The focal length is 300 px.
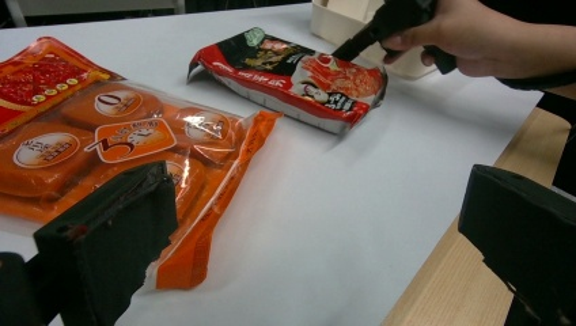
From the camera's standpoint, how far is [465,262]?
0.685ft

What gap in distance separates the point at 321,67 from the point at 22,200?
0.280 metres

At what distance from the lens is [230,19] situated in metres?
0.511

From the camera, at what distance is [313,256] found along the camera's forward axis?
0.619 ft

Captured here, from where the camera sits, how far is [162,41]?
39.8 centimetres

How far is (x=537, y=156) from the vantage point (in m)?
0.363

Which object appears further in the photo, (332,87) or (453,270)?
(332,87)

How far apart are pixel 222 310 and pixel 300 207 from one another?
0.089 m

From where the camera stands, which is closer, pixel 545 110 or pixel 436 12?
pixel 436 12

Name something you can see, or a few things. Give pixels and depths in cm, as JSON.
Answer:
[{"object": "red snack packet", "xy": [34, 75], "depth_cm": 26.2}, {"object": "white divided tray", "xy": [336, 21], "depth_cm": 46.7}]

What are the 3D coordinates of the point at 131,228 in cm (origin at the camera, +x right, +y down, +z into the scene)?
(-3.7, 1.6, 7.0)

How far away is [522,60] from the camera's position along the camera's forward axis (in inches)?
11.77

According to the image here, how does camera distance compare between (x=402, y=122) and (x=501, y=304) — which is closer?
(x=501, y=304)

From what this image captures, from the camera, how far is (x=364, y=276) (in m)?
0.184

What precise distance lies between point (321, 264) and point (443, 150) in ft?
0.662

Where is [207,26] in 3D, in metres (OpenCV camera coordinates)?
(-0.130, -0.219, 0.470)

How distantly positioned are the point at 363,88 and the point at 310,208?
6.09 inches

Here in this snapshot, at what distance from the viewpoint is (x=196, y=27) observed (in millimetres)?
456
